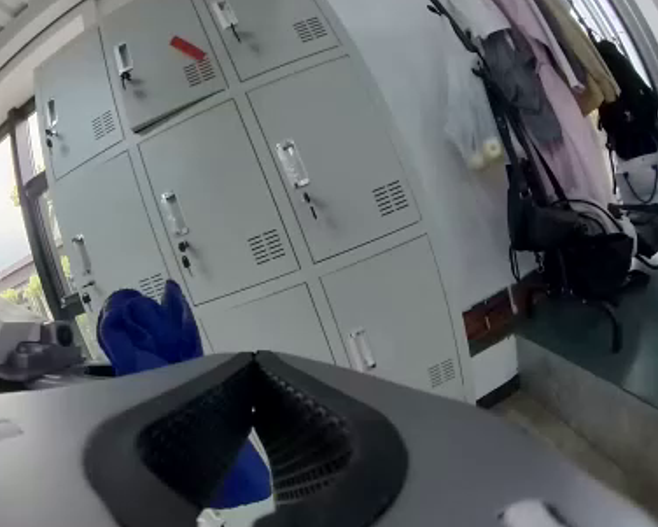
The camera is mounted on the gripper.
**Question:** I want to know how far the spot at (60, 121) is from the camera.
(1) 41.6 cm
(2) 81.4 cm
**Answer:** (1)

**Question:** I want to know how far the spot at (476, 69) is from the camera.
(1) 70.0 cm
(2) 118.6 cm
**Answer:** (1)

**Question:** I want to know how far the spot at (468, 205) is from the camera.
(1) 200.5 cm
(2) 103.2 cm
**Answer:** (2)

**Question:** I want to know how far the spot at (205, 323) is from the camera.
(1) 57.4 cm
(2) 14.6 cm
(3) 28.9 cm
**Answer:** (1)

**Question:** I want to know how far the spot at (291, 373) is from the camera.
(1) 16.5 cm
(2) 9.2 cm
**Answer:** (2)

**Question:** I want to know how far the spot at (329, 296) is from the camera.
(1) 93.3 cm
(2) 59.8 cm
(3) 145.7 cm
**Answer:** (2)

